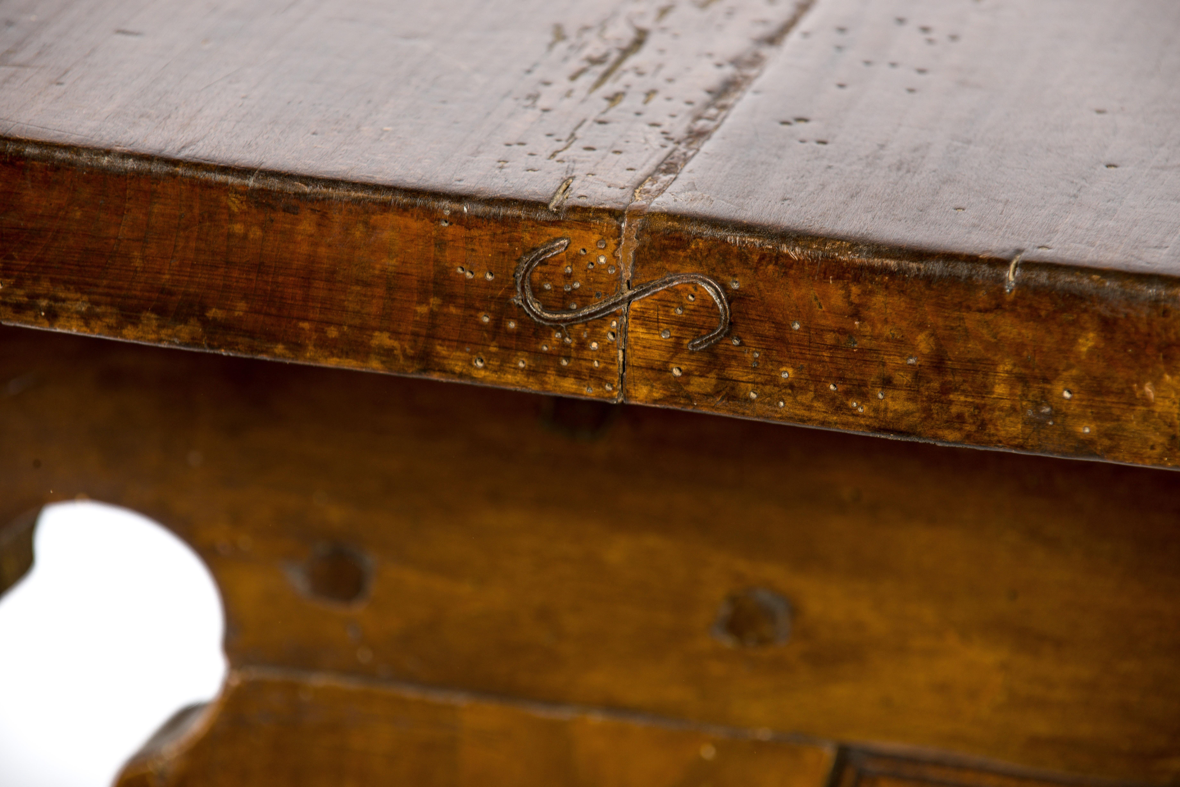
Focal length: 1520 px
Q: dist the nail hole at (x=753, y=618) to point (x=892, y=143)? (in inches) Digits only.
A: 4.7
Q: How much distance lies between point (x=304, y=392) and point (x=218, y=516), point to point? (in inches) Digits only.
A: 1.4
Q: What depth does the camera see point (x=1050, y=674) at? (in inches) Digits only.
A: 12.5
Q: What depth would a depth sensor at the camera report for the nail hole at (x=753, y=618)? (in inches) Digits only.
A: 12.9
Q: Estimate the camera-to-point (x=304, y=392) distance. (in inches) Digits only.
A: 13.1
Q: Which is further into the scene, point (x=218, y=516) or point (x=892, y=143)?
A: point (x=218, y=516)
